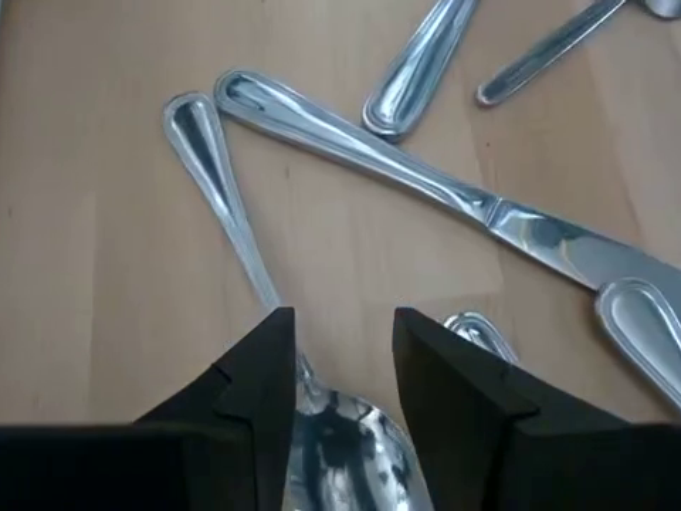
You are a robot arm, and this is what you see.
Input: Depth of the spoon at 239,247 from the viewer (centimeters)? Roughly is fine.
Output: 16 cm.
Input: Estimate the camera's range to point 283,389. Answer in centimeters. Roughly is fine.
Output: 8 cm.
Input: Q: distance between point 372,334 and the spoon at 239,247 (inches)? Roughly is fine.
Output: 2 in.
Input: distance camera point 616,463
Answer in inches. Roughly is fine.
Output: 2 in.
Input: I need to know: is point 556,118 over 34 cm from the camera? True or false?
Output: False.
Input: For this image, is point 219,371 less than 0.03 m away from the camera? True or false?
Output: False.
